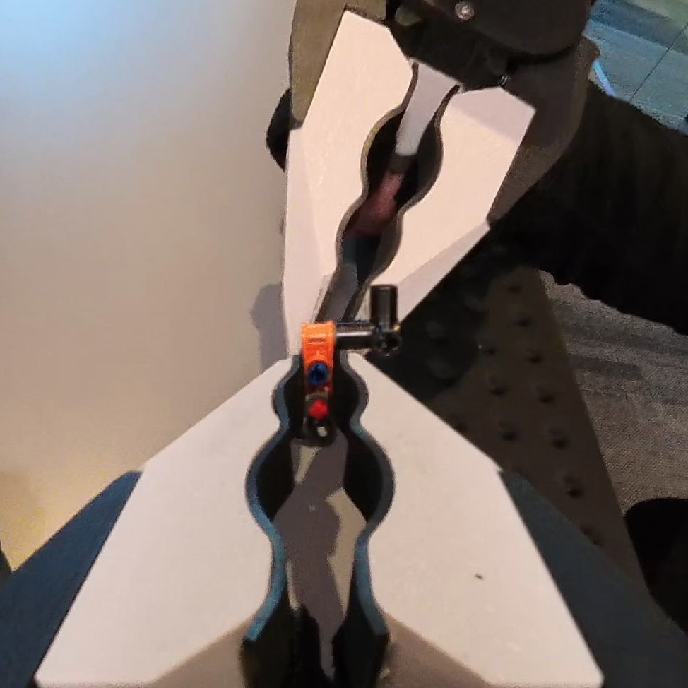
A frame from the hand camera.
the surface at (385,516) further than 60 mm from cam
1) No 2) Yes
2
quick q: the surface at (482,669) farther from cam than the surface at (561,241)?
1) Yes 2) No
2
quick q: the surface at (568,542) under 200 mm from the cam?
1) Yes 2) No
1
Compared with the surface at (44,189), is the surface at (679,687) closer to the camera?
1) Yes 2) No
1
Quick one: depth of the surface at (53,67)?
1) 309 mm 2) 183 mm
1
